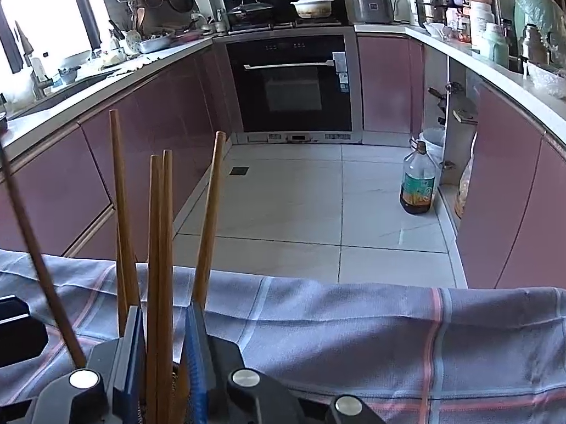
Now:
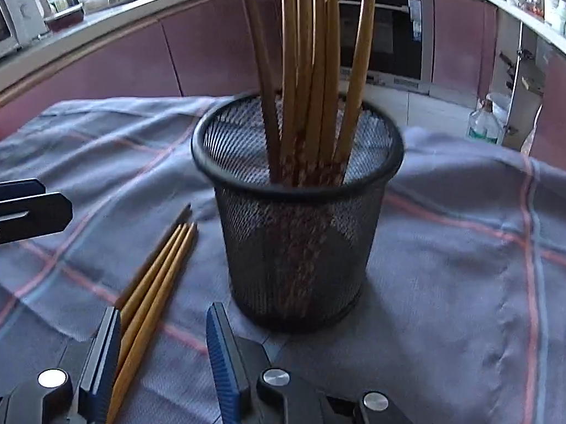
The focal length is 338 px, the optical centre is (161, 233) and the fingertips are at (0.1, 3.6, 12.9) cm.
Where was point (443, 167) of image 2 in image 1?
[332, 343]
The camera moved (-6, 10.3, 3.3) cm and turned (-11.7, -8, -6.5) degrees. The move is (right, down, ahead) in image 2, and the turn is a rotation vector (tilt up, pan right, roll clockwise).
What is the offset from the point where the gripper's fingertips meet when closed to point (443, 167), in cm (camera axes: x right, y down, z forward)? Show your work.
In image 1: (332, 343)
Lens distortion: too large to triangulate
Estimated depth: about 18.2 cm
Right of the camera: about 21.0 cm
Down from the camera: about -4.9 cm
Offset = (right, down, depth) - fingertips = (21.0, -4.9, 18.2) - (0.1, 3.6, 12.9) = (20.9, -8.5, 5.3) cm
Between the fingers? no
